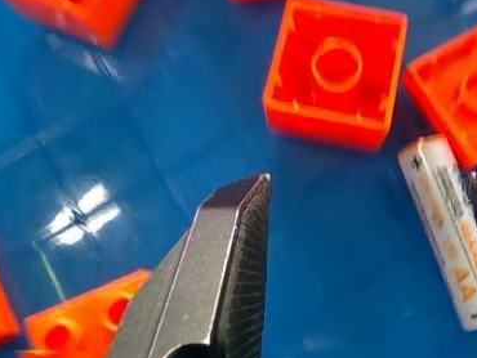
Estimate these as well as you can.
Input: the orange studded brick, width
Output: 34 mm
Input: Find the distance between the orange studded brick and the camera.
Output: 143 mm
